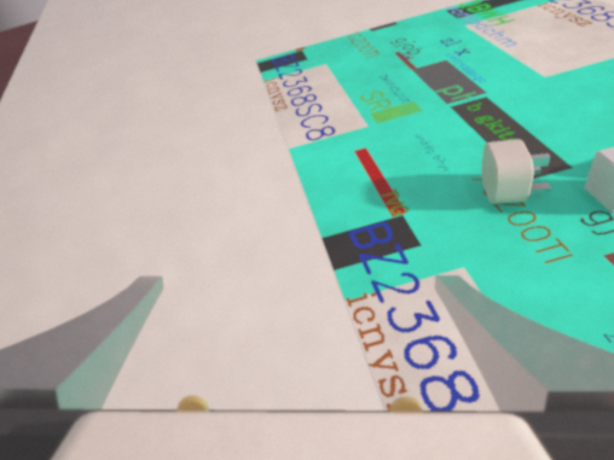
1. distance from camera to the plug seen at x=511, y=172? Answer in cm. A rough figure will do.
32 cm.
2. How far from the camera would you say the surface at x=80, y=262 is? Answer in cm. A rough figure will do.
38 cm.
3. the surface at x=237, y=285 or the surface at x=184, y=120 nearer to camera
The surface at x=237, y=285.
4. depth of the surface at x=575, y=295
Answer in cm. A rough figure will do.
28 cm.
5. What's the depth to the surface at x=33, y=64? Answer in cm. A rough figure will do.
79 cm.
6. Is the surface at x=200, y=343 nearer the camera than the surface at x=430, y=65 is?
Yes.
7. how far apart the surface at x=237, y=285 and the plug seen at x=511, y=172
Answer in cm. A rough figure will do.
21 cm.
